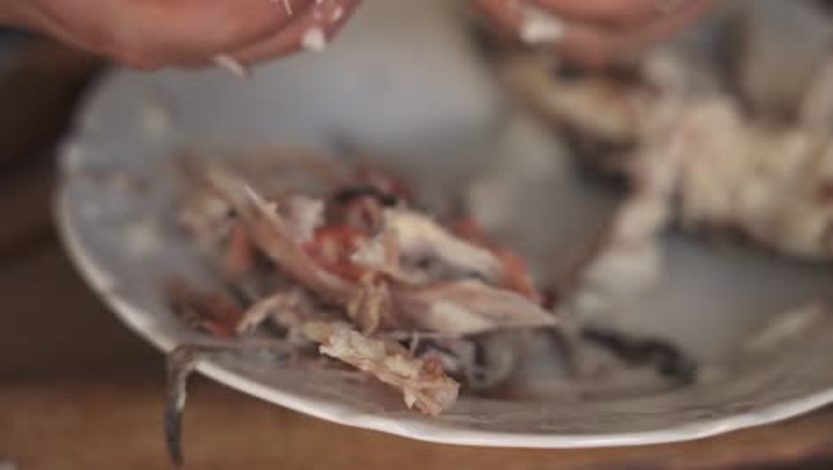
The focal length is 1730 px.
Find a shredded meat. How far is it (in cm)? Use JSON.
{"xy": [388, 365], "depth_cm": 43.6}
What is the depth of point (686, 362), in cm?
51.1
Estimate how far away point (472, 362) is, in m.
0.47
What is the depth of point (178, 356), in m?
0.46
